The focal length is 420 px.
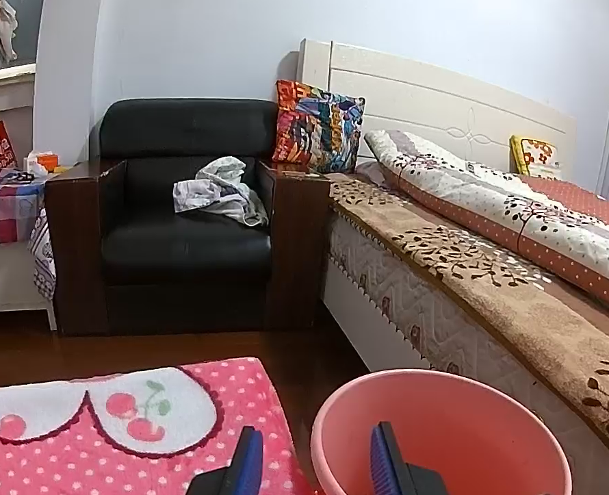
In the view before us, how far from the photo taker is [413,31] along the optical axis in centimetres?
195.6

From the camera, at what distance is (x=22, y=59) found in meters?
1.49

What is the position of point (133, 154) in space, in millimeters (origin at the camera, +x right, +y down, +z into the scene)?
(-698, -407, 1618)

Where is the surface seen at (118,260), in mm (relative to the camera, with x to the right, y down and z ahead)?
(-571, 22, 1216)

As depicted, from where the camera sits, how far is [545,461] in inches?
11.65

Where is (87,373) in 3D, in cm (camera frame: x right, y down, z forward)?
(-66.7, 35.5, 112.1)

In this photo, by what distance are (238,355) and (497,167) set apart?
173.8cm

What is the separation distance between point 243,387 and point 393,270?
690mm

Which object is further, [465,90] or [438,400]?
[465,90]

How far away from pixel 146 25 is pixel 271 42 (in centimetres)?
59.2

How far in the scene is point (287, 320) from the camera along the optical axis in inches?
56.82

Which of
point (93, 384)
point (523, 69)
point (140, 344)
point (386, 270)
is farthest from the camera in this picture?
point (523, 69)

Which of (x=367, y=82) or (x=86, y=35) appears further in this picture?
(x=367, y=82)

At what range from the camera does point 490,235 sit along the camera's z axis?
39.69 inches

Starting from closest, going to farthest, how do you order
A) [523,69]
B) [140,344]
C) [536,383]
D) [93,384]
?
[93,384] < [536,383] < [140,344] < [523,69]

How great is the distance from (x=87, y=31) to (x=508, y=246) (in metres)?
1.82

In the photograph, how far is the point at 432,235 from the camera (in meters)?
1.02

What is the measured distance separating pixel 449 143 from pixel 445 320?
151.3cm

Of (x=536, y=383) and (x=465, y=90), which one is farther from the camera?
(x=465, y=90)

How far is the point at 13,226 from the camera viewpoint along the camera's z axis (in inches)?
44.47

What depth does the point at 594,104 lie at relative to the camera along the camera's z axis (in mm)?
2342

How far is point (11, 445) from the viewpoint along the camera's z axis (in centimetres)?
27.0

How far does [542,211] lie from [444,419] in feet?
2.36
